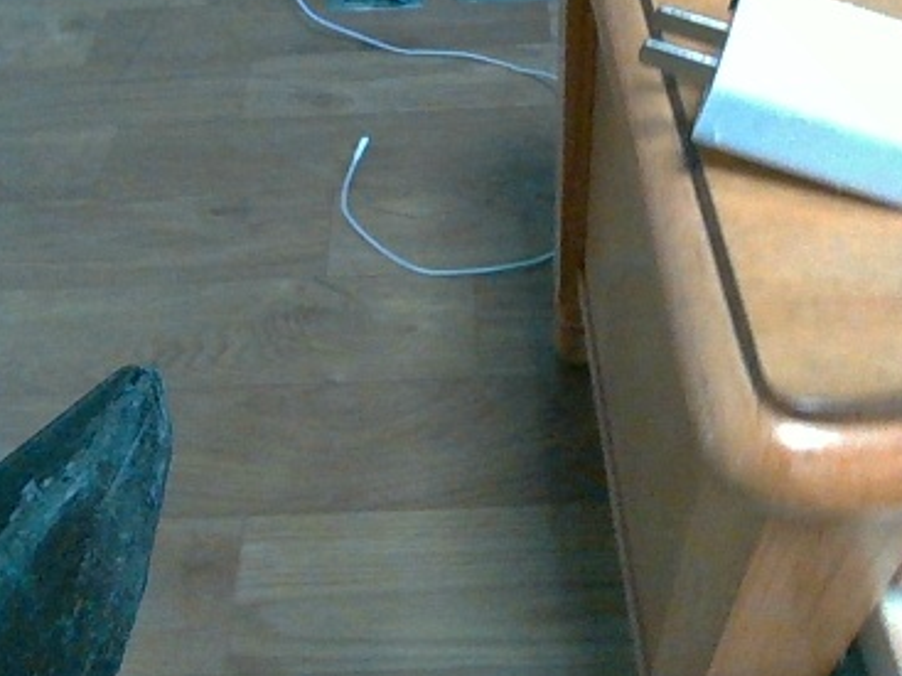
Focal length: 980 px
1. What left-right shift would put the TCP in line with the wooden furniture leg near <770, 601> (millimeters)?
Right by 66 millimeters
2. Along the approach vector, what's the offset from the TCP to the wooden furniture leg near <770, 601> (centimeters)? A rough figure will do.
8 centimeters
